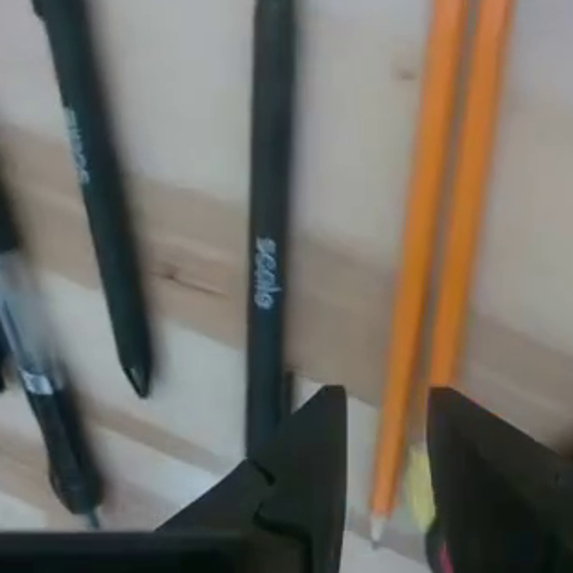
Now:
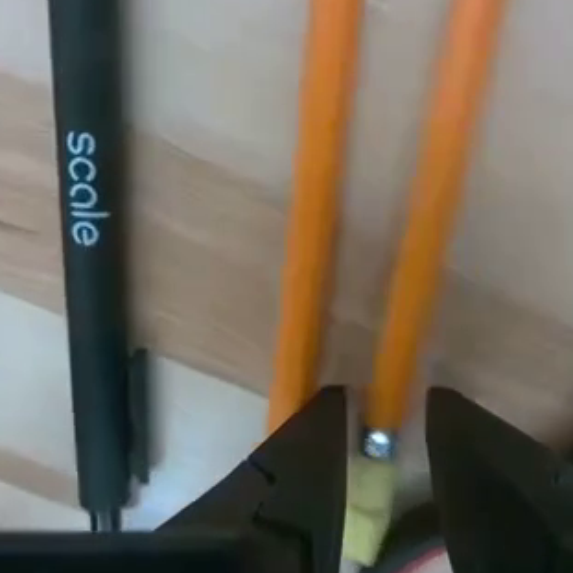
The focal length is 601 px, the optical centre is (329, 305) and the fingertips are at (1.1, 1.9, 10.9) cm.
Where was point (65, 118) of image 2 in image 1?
[256, 229]
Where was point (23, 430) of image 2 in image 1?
[207, 428]
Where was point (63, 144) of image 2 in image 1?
[254, 245]
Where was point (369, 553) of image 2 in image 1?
[426, 522]
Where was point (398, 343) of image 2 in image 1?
[443, 360]
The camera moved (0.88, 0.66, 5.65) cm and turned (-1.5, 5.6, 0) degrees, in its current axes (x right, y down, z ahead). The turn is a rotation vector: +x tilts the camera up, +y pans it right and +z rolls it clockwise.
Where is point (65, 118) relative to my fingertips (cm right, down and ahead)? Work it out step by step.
Match in image 1: (256, 229)
Lens distortion: small
With the camera's turn undone = (256, 229) rotated by (1.5, -5.6, 0) degrees = (195, 212)
Parallax in x = 195 - 65 = 130 px
Pixels from centre = 195 - 329 = -134 px
Depth = (focal length * move right - pixels from centre * move ahead) / parallax = (601 * 0.88 - (-134) * 5.65) / 130 = (528.88 - (-757.1)) / 130 = 1285.98 / 130 = 9.9 cm
Right of the camera = (x - centre x) * depth / focal length = (65 - 329) * 9.9 / 601 = -4.3 cm
Down from the camera = (y - centre y) * depth / focal length = (118 - 305) * 9.9 / 601 = -3.1 cm
Offset = (right, down, depth) - fingertips = (-4.3, -3.1, 9.9) - (1.1, 1.9, 10.9) = (-5.4, -5.0, -1.0) cm
Between the fingers? no
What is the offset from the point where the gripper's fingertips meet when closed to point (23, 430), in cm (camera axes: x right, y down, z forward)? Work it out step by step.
Match in image 1: (207, 428)
Lens distortion: small
With the camera's turn undone = (207, 428) rotated by (1.5, -5.6, 0) degrees = (145, 415)
Parallax in x = 145 - 23 = 122 px
Pixels from centre = 145 - 329 = -184 px
Depth = (focal length * move right - pixels from centre * move ahead) / parallax = (601 * 0.88 - (-184) * 5.65) / 122 = (528.88 - (-1039.6)) / 122 = 1568.48 / 122 = 12.9 cm
Right of the camera = (x - centre x) * depth / focal length = (23 - 329) * 12.9 / 601 = -6.6 cm
Down from the camera = (y - centre y) * depth / focal length = (430 - 305) * 12.9 / 601 = 2.7 cm
Offset = (right, down, depth) - fingertips = (-6.6, 2.7, 12.9) - (1.1, 1.9, 10.9) = (-7.7, 0.8, 2.0) cm
Between the fingers? no
